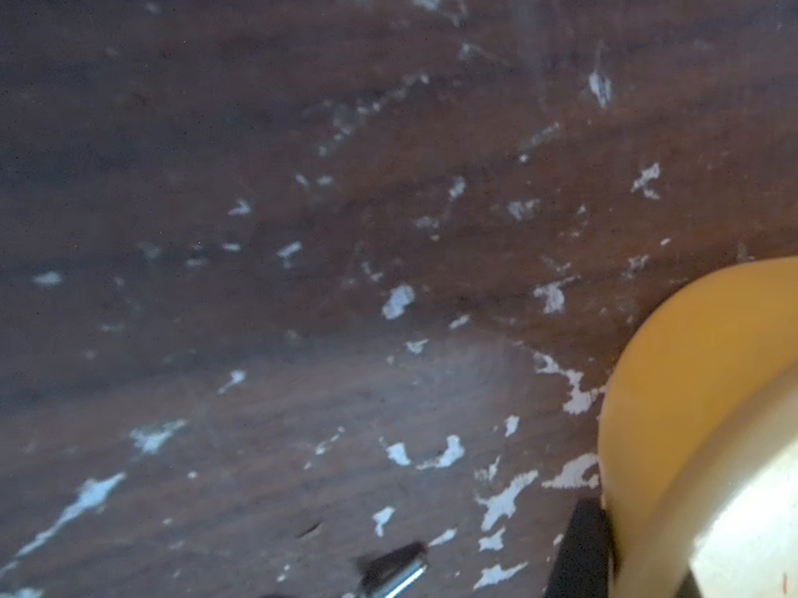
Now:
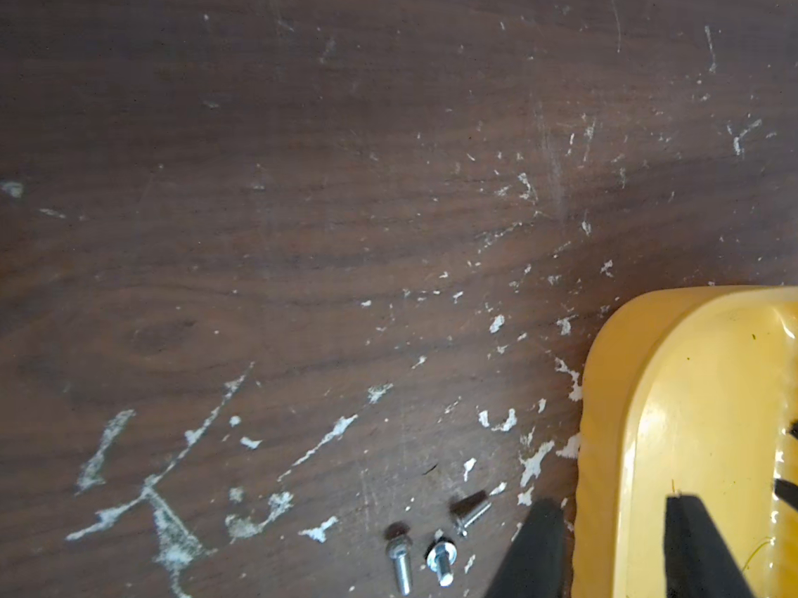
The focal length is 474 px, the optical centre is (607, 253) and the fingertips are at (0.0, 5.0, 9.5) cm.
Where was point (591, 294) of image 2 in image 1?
[610, 235]
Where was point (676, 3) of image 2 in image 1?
out of view
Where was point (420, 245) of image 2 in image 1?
[148, 138]
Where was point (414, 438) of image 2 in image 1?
[262, 494]
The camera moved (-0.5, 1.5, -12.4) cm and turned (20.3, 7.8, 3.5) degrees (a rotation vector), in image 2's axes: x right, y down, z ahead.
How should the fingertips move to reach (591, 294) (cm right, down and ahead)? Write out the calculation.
Same point in image 1: (610, 235)
Lens distortion: small
With the camera's turn undone = (610, 235) rotated by (-20.3, -7.8, -3.5) degrees = (547, 411)
Disparity in y = 411 - 294 = 117 px
Pixels from centre = 411 - 253 = 158 px
Depth = (focal length · move down - pixels from centre · move ahead) / disparity = (474 · 1.5 - 158 · (-12.4)) / 117 = (711 - (-1959.2)) / 117 = 2670.2 / 117 = 22.8 cm
Right of the camera ≈ -0.8 cm
Down from the camera ≈ 1.8 cm
Offset = (right, down, depth) - fingertips = (-0.8, 1.8, 22.8) - (0.0, 5.0, 9.5) = (-0.8, -3.2, 13.3) cm
Would closing now pinch that exact spot? no
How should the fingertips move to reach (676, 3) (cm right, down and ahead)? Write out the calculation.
Same point in image 1: out of view, so can't triangulate
Depth by eye ≈ 22.5 cm
Right of the camera ≈ 3.3 cm
Down from the camera ≈ -11.1 cm
Offset = (right, down, depth) - fingertips = (3.3, -11.1, 22.5) - (0.0, 5.0, 9.5) = (3.3, -16.1, 13.0) cm
Would closing now pinch that exact spot? no
